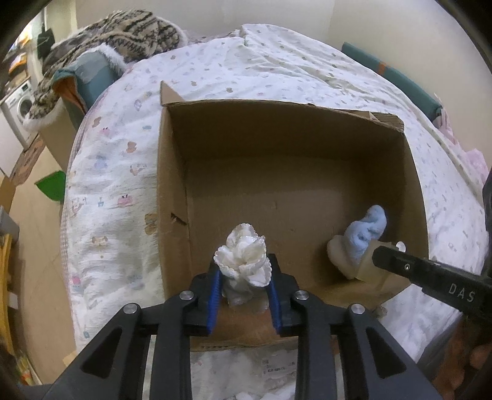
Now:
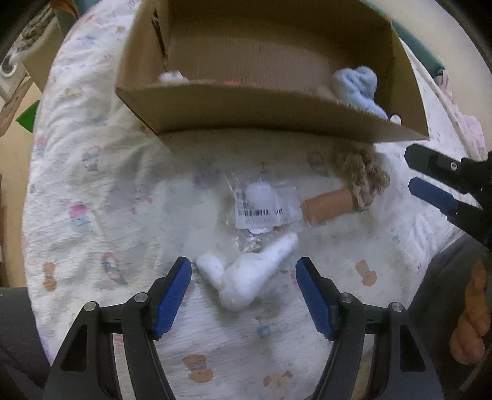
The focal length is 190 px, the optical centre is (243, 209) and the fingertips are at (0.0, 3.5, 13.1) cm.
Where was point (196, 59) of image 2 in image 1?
[217, 226]
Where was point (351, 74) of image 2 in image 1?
[362, 230]
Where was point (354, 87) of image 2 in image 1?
[364, 244]
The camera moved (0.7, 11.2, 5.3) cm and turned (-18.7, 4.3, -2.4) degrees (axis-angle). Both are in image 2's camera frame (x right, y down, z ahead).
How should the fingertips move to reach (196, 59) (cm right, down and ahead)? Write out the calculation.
Same point in image 1: (217, 226)
Lens distortion: too large to triangulate
Estimated depth ≈ 15.2 cm
Right of the camera ≈ -5.0 cm
Down from the camera ≈ -16.1 cm
Offset = (right, down, depth) − fingertips = (-5.0, -16.1, 15.2) − (0.0, 3.5, 13.1) = (-5.0, -19.6, 2.1) cm
Would the fingertips close on that exact spot? no
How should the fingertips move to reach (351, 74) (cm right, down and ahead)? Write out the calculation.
Same point in image 1: (362, 230)
Lens distortion: too large to triangulate
Estimated depth ≈ 13.9 cm
Right of the camera ≈ 11.6 cm
Down from the camera ≈ -14.3 cm
Offset = (right, down, depth) − fingertips = (11.6, -14.3, 13.9) − (0.0, 3.5, 13.1) = (11.6, -17.8, 0.8) cm
Would the fingertips close on that exact spot? no
